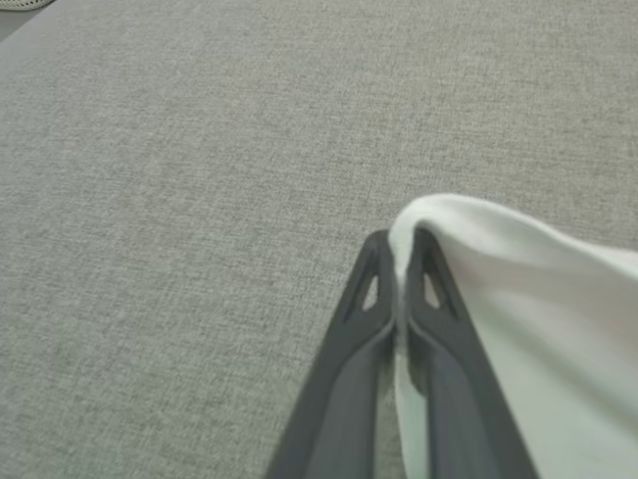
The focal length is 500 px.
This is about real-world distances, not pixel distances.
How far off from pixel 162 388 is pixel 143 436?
0.042 feet

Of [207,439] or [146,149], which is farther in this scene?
[146,149]

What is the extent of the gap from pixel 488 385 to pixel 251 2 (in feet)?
0.878

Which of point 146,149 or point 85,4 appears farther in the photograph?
point 85,4

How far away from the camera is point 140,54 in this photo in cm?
26.3

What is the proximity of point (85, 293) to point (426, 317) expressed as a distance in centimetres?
13.1

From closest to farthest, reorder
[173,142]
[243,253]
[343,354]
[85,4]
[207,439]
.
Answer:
[343,354], [207,439], [243,253], [173,142], [85,4]

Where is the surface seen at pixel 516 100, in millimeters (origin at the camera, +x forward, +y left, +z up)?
(186, -78, 55)

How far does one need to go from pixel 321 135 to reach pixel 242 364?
0.304 feet

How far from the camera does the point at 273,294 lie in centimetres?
15.7

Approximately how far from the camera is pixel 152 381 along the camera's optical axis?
0.150 m

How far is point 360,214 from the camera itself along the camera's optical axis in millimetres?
168

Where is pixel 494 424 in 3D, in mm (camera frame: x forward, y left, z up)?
(62, -22, -23)

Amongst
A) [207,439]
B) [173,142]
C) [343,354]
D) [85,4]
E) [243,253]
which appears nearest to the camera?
[343,354]

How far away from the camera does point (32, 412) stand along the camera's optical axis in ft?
0.501

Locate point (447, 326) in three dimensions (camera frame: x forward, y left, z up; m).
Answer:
(0.077, -0.020, -0.013)

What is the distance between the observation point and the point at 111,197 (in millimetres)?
197

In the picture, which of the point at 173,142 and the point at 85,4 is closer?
the point at 173,142

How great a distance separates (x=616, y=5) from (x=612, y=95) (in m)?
0.075

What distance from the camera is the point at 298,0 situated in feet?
0.885

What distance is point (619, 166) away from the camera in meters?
0.158

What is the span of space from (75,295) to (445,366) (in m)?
0.140

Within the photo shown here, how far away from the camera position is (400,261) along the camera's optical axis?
90 mm
